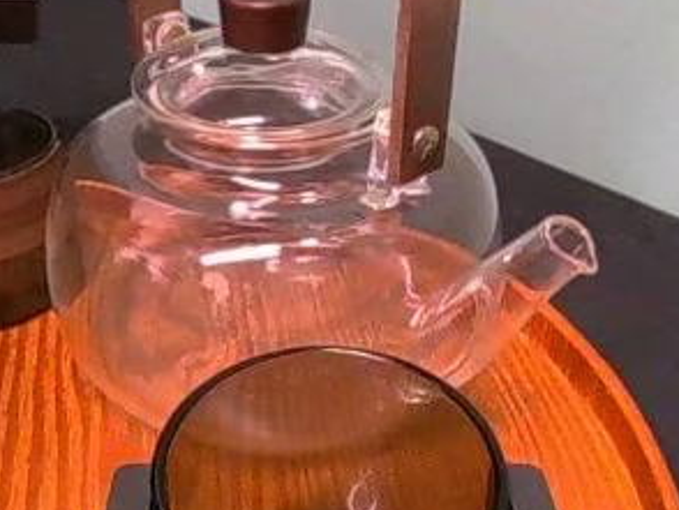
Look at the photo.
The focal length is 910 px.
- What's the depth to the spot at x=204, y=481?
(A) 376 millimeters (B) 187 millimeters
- B
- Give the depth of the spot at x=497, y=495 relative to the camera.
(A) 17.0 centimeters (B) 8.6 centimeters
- A
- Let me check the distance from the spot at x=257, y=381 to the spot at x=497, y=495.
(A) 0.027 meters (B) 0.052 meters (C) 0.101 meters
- B
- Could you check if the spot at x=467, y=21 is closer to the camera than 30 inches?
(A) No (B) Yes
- B
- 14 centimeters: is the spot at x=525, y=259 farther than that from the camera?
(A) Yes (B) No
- A
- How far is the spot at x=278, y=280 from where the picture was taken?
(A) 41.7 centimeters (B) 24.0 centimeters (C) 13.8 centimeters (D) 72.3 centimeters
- B
